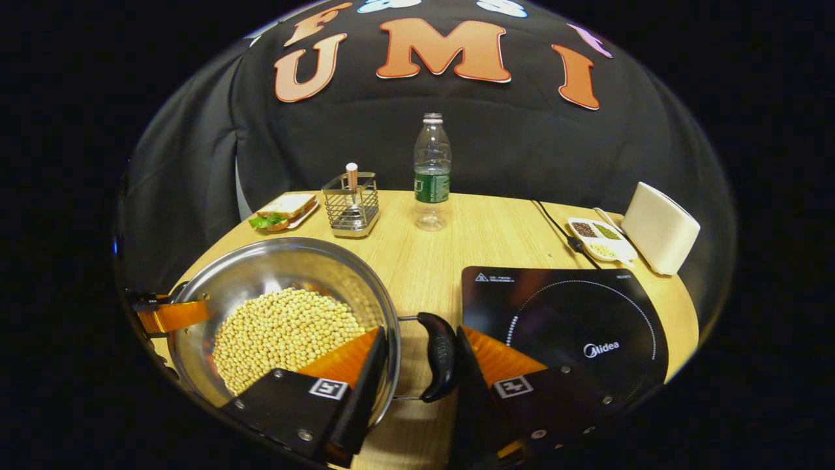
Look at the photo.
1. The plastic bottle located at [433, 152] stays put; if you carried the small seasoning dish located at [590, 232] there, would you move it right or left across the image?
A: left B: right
A
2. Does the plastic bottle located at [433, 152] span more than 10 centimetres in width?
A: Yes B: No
B
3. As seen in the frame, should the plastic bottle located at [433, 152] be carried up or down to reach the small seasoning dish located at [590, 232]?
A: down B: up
A
